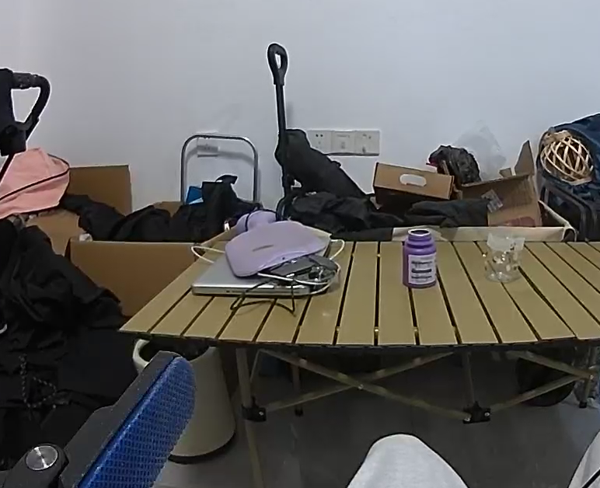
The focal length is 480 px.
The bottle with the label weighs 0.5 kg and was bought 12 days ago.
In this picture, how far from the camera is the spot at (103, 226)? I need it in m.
about 1.28 metres
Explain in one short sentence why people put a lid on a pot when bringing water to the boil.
The lid keeps heat in, so the water boils faster.
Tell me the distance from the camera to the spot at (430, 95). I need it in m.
about 1.54 metres
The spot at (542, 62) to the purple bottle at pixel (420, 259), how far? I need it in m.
about 1.07 metres
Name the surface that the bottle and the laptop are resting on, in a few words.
A slatted folding table
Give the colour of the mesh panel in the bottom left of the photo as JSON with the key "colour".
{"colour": "blue"}
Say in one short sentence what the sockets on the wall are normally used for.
They are used to plug in electrical devices for power.
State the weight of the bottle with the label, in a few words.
0.5 kg
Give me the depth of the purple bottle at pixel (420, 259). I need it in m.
about 0.83 metres
